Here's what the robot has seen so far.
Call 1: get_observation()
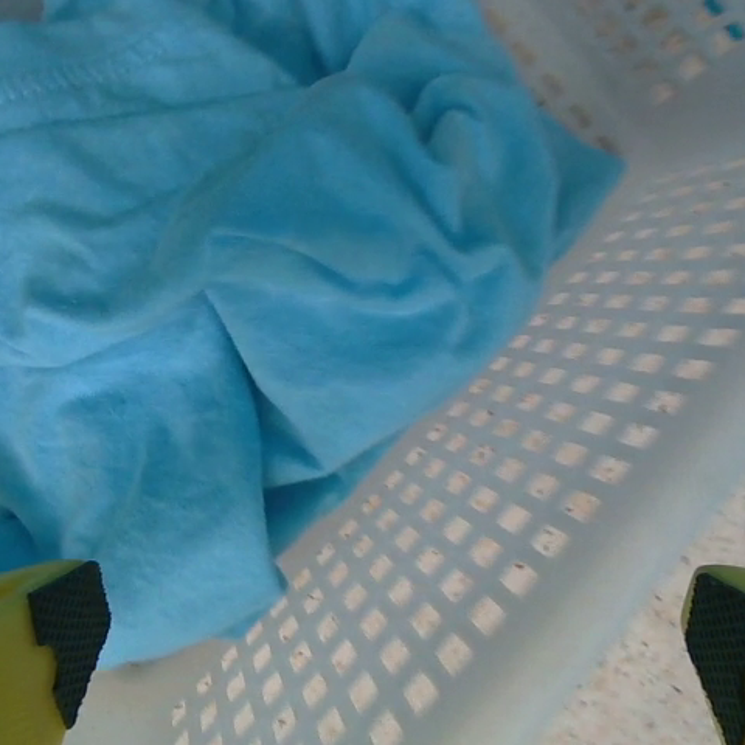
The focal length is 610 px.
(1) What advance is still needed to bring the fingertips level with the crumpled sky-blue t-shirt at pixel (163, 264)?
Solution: 2.5 inches
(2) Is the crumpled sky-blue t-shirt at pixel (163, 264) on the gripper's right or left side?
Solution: Left
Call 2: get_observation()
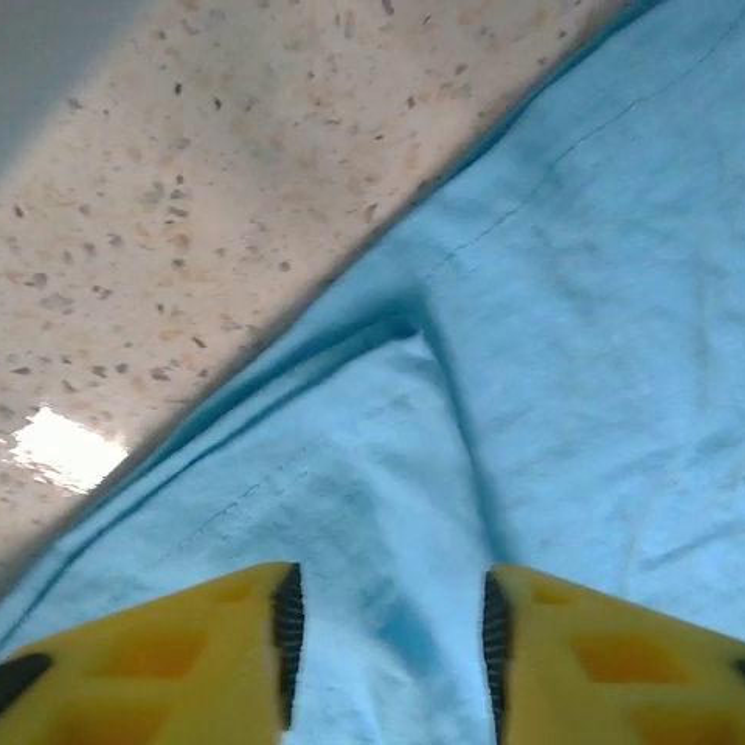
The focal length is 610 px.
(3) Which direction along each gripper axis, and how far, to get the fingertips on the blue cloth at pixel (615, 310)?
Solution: Right by 2.3 inches, then up by 0.6 inches, then forward by 3.1 inches
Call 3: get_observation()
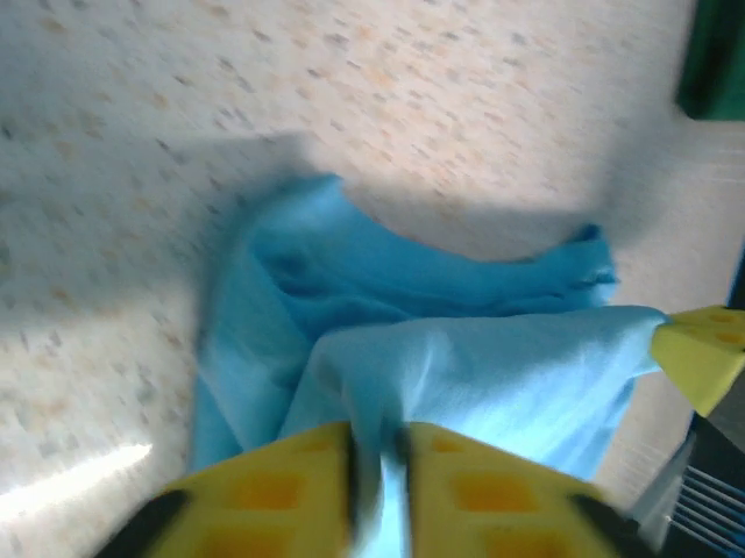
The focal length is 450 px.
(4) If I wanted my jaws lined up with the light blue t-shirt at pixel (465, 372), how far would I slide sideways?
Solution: Right by 1.0 inches
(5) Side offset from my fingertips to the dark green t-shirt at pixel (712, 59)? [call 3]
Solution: Right by 7.7 inches
